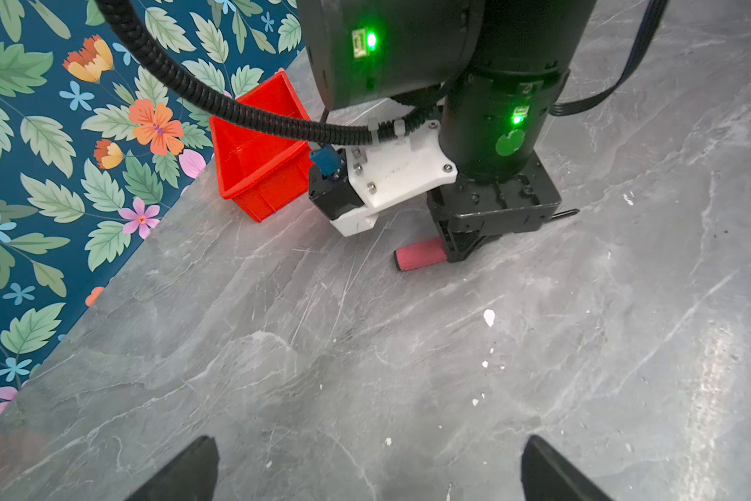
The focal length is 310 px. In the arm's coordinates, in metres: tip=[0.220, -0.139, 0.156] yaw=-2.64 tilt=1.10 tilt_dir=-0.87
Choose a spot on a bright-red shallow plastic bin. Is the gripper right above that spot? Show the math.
Bright-red shallow plastic bin: pixel (264, 183)
Where the gripper would land: (457, 473)
Error right in the picture ~ -0.179 m
Error up in the picture ~ 0.282 m
Picture right, in the arm's axes = (cos(yaw), sin(yaw)) = (cos(-2.64), sin(-2.64)) = (-0.877, -0.481)
Picture up, in the arm's axes = (-sin(yaw), cos(yaw)) = (0.481, -0.877)
Move = error right * picture right + error up * picture up = -0.179 * (-0.877, -0.481) + 0.282 * (0.481, -0.877) = (0.293, -0.161) m
New position = tip + move = (0.220, -0.139) + (0.293, -0.161) = (0.513, -0.300) m
Distance to move = sqrt(0.293**2 + (-0.161)**2) = 0.334 m
Lined up (within 0.02 m)? 0.334 >= 0.02, so no
